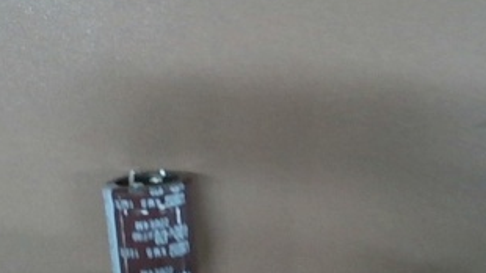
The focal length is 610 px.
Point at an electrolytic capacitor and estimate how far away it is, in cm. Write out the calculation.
Pixel: (152, 245)
Edges: (111, 251), (193, 242)
Size in pixels = √((193 - 111)² + (251 - 242)²) = 82 px
Real size ≈ 2.8 cm
Distance = focal length · real size / size in pixels = 610 · 2.8 / 82 = 20.8 cm
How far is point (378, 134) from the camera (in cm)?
21.6
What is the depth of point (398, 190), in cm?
21.9
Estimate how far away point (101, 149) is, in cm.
22.0
